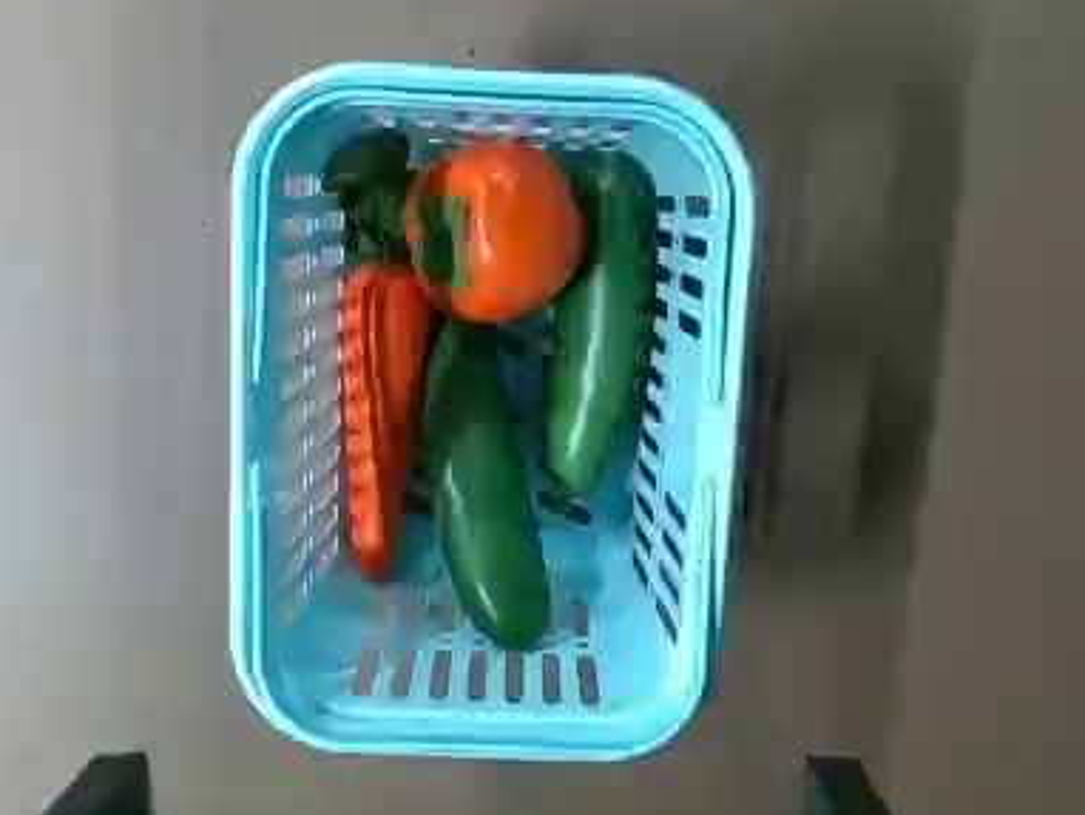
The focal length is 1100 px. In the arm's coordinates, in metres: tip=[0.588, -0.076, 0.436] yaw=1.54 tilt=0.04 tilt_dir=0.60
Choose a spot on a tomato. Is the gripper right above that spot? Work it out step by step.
Tomato: pixel (489, 228)
Going straight down, the gripper lands at: (512, 364)
Offset right in the image ≈ -0.008 m
Offset up in the image ≈ 0.072 m
Image right, in the arm's axes = (cos(yaw), sin(yaw)) = (cos(1.54), sin(1.54)) = (0.031, 1.000)
Image up, in the arm's axes = (-sin(yaw), cos(yaw)) = (-1.000, 0.031)
Move = offset right × image right + offset up × image up = -0.008 × (0.031, 1.000) + 0.072 × (-1.000, 0.031) = (-0.072, -0.006) m
Goal = tip + move = (0.588, -0.076) + (-0.072, -0.006) = (0.516, -0.082) m
Distance to move = √((-0.072)² + (-0.006)²) = 0.072 m
Lined up (within 0.02 m)? 0.072 ≥ 0.02, so no
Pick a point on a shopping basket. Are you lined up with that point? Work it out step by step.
Shopping basket: pixel (458, 725)
Going straight down, the gripper lands at: (512, 364)
Offset right in the image ≈ -0.021 m
Offset up in the image ≈ -0.128 m
Image right, in the arm's axes = (cos(yaw), sin(yaw)) = (cos(1.54), sin(1.54)) = (0.031, 1.000)
Image up, in the arm's axes = (-sin(yaw), cos(yaw)) = (-1.000, 0.031)
Move = offset right × image right + offset up × image up = -0.021 × (0.031, 1.000) + (-0.128) × (-1.000, 0.031) = (0.127, -0.025) m
Goal = tip + move = (0.588, -0.076) + (0.127, -0.025) = (0.715, -0.101) m
Distance to move = √(0.127² + (-0.025)²) = 0.129 m
Lined up (within 0.02 m)? 0.129 ≥ 0.02, so no
